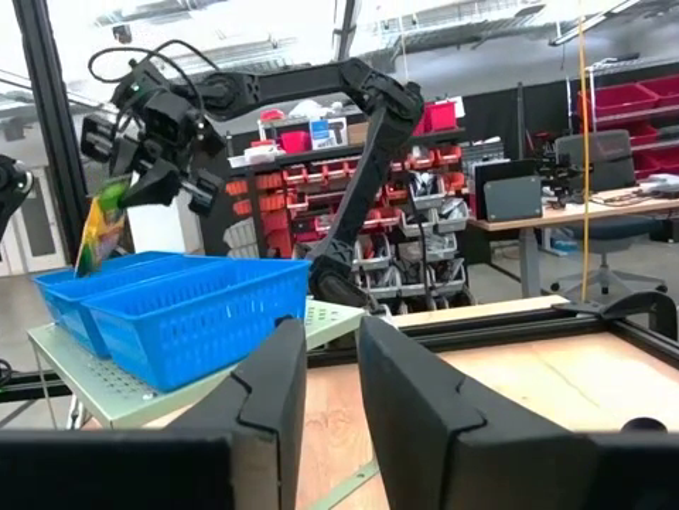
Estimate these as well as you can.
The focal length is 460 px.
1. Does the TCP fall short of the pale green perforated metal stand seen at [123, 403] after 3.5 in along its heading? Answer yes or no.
yes
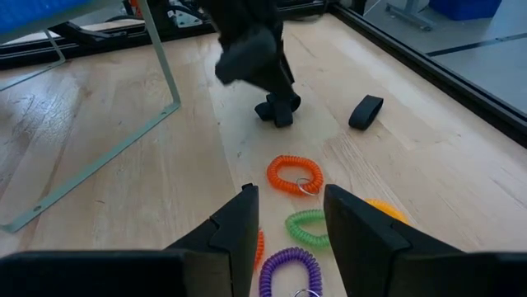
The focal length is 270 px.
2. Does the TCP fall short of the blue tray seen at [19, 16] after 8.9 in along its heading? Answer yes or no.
no
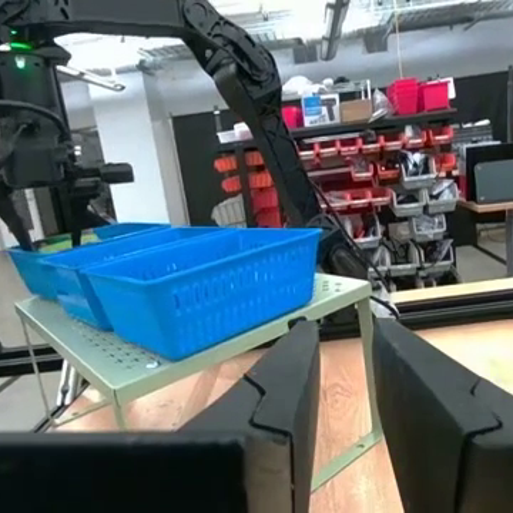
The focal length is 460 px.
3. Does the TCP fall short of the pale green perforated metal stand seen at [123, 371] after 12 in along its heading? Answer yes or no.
no
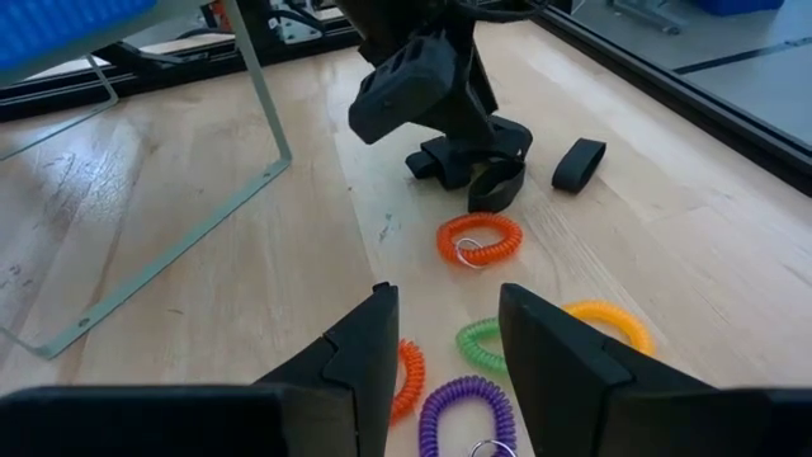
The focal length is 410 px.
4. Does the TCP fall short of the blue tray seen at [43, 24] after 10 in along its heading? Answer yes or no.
no
